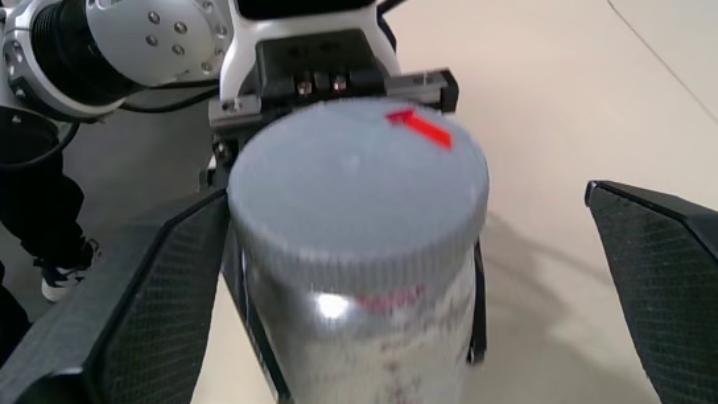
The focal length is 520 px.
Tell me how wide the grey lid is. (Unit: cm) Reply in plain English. In reality, the grey lid is 4.5 cm wide.
